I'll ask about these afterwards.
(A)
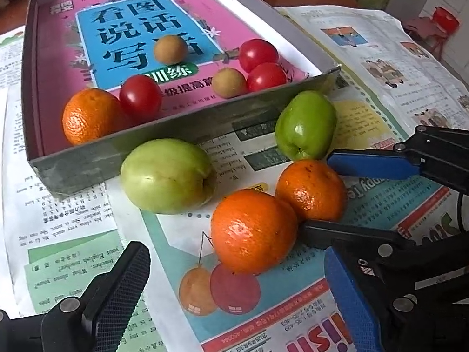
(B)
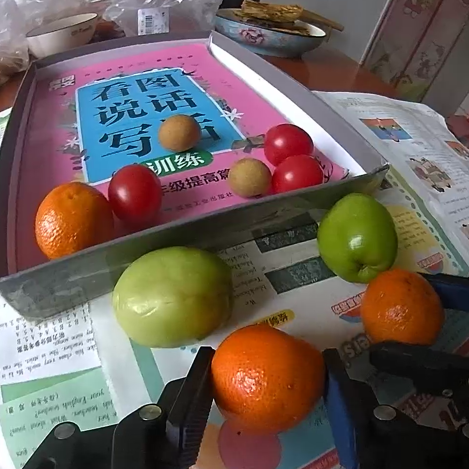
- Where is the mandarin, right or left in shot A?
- Left.
